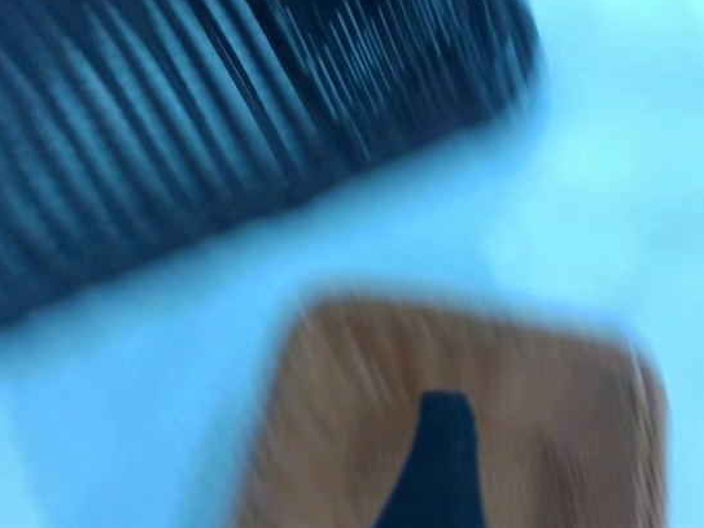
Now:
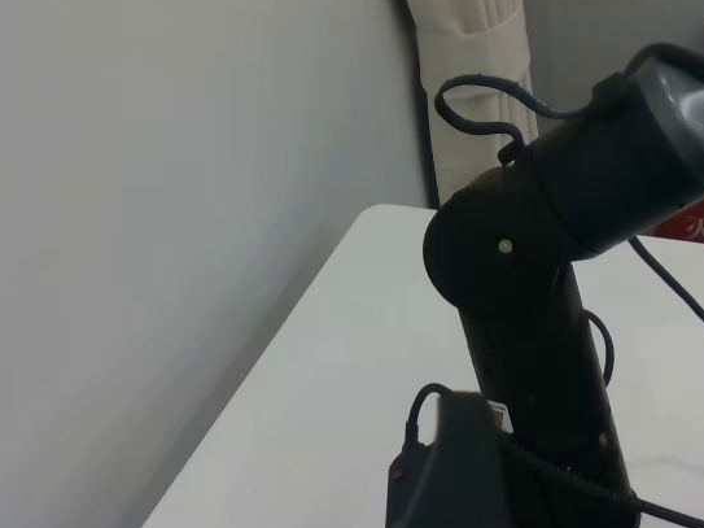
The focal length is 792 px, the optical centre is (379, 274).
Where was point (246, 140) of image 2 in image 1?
out of view
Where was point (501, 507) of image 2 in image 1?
on the gripper
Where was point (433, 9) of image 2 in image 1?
out of view
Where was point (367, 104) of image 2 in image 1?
out of view
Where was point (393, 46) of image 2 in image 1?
out of view
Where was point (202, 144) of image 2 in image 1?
out of view
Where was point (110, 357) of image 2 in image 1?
out of view
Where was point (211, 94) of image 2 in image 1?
out of view
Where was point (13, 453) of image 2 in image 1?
out of view
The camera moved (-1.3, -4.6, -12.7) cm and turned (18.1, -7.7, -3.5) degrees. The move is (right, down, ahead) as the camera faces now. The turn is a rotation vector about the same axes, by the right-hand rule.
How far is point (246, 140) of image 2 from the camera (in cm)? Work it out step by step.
Same point in image 1: out of view, so can't triangulate
Estimated depth ≈ 82.6 cm
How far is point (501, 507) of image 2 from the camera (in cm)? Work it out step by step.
Same point in image 1: it moves with the camera, so can't triangulate
Estimated depth ≈ 9.3 cm
